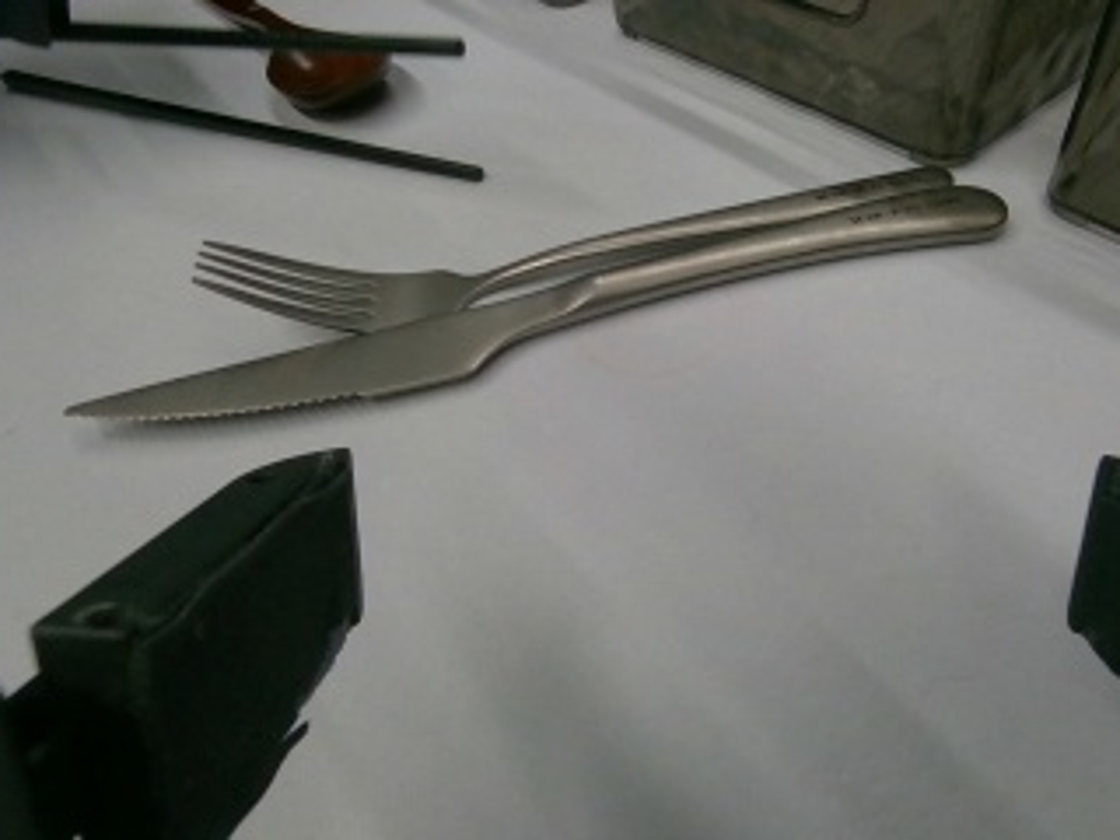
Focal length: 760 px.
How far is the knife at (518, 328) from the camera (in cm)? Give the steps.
Real size ≈ 20.6 cm
Opposite edges: (163, 419), (1001, 206)
Size in pixels = √((1001 − 163)² + (419 − 206)²) = 865 px
Depth = focal length × real size ÷ size in pixels = 760 × 20.6 ÷ 865 = 18.1 cm
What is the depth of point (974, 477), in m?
0.14
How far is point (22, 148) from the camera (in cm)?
28.4
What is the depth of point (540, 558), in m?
0.15
